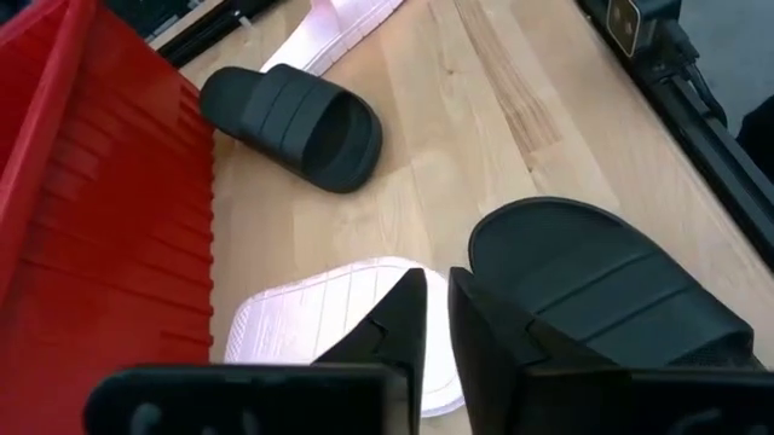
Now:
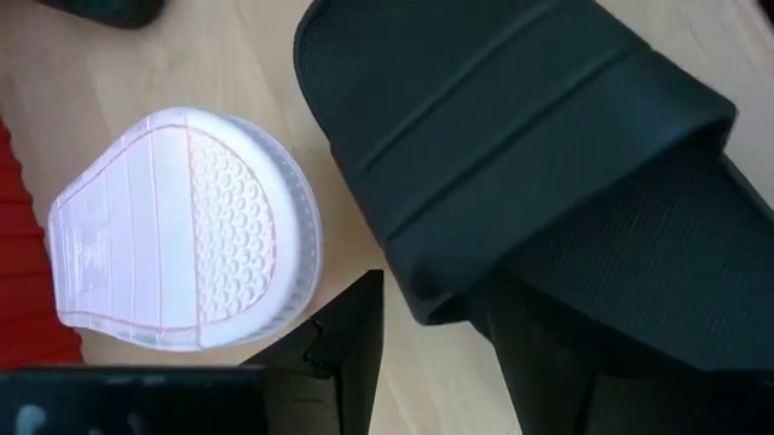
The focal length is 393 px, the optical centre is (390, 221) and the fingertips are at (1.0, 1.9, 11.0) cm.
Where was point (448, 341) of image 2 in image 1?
out of view
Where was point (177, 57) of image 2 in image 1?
[364, 217]
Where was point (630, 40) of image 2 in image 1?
[690, 281]
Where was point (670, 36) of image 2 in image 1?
[713, 279]
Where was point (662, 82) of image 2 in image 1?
[705, 308]
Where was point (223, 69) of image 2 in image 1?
[398, 232]
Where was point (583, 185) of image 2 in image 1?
[661, 355]
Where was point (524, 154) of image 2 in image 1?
[625, 332]
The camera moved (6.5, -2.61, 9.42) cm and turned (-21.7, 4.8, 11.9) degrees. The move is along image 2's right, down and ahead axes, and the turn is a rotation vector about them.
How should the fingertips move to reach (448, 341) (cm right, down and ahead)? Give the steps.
Same point in image 1: out of view, so can't triangulate
Estimated depth ≈ 18.1 cm
Right of the camera = (x - centre x) · depth / focal length = (448 - 390) · 18.1 / 393 = 2.7 cm
Down from the camera = (y - centre y) · depth / focal length = (341 - 221) · 18.1 / 393 = 5.5 cm
From the fingertips = (right, down, depth) - fingertips = (2.7, 5.5, 18.1) - (1.0, 1.9, 11.0) = (1.7, 3.6, 7.1) cm
Between the fingers? no
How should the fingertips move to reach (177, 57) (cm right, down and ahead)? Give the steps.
Same point in image 1: (364, 217)
Lens distortion: small
Corrected for the turn = (364, 217) rotated by (21.7, -4.8, -11.9) degrees = (310, 70)
Parallax in x = 310 - 177 = 133 px
Pixels from centre = 310 - 390 = -80 px
Depth = (focal length · move right - pixels from centre · move ahead) / parallax = (393 · 6.5 - (-80) · 9.42) / 133 = (2554.5 - (-753.6)) / 133 = 3308.1 / 133 = 24.9 cm
Right of the camera ≈ -13.8 cm
Down from the camera ≈ -10.5 cm
From the fingertips = (right, down, depth) - fingertips = (-13.8, -10.5, 24.9) - (1.0, 1.9, 11.0) = (-14.8, -12.4, 13.9) cm
Between the fingers? no
